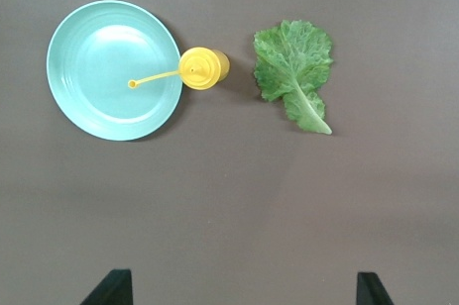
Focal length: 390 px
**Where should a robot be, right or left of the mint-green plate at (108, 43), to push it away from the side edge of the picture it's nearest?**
Left.

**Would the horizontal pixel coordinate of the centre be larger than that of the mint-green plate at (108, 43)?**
Yes.

